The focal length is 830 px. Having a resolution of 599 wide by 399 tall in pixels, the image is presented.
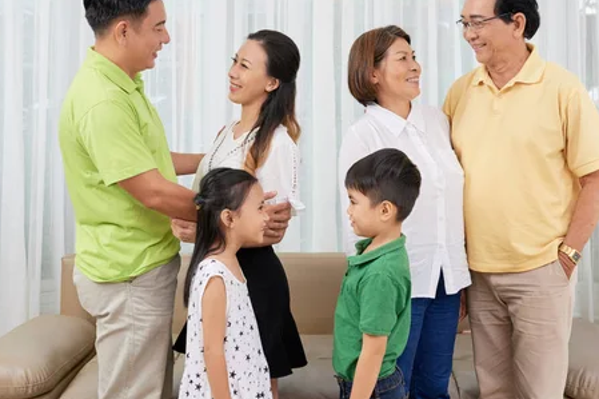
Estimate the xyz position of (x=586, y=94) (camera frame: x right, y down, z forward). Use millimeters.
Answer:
(804, -295, 2324)

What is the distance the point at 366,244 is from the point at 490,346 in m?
0.63

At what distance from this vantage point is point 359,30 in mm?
3344

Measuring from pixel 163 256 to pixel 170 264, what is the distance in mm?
44

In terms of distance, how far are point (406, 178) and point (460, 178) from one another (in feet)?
1.15

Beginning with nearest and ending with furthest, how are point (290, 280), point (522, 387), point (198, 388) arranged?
point (198, 388), point (522, 387), point (290, 280)

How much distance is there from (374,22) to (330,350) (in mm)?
1300

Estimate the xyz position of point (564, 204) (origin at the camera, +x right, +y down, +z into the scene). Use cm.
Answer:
(76, 2, 237)

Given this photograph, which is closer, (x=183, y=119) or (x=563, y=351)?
(x=563, y=351)

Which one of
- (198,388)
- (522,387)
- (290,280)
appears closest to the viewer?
(198,388)

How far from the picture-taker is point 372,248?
6.76 ft

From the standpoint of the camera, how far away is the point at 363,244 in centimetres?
214

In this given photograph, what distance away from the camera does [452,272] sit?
233cm

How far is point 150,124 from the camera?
2.22 m

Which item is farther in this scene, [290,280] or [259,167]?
[290,280]

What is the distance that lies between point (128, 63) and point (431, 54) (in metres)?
1.46

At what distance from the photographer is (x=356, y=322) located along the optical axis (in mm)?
2070

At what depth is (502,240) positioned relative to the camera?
2335mm

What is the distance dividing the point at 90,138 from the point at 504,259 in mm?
1174

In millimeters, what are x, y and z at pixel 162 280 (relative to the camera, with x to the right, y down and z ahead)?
(-369, 219, 2250)

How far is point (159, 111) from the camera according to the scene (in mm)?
3381

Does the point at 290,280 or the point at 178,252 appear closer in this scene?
the point at 178,252

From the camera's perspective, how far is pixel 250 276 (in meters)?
2.22
